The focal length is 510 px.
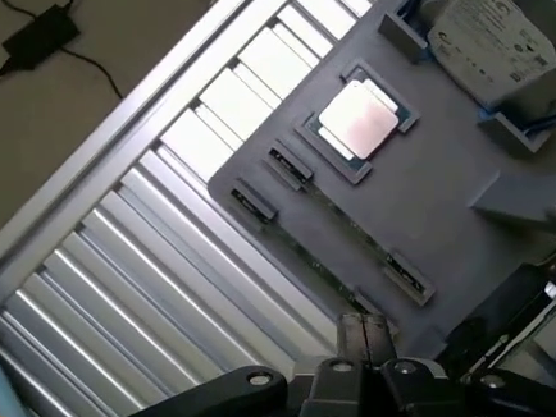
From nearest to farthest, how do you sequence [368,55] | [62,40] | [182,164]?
[368,55] → [182,164] → [62,40]

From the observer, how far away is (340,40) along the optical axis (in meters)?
0.34

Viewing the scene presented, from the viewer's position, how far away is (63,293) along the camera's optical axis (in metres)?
0.37

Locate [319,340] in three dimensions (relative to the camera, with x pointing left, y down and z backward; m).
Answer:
(-0.030, 0.093, -0.356)

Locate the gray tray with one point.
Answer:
(450, 193)

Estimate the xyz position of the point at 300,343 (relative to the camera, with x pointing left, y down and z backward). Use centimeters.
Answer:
(-1.6, 9.5, -35.7)

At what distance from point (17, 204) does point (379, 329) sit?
1.29 m

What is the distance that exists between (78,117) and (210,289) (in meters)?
1.00

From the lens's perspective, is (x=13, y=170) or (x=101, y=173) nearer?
(x=101, y=173)

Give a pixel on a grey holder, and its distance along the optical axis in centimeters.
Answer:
(450, 220), 33.7 centimeters

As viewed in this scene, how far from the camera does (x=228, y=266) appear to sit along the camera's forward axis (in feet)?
1.18

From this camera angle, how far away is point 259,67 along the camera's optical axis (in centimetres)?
35.0

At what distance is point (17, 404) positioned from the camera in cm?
33.8

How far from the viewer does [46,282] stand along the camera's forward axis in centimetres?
37.3

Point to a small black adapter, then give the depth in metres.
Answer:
[39, 32], 1.210 metres

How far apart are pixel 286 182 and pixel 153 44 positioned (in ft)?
3.20

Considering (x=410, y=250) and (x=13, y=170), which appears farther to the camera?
(x=13, y=170)

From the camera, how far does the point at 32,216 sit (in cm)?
36.7

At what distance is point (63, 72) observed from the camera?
1220 millimetres

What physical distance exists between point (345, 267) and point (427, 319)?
0.07 meters
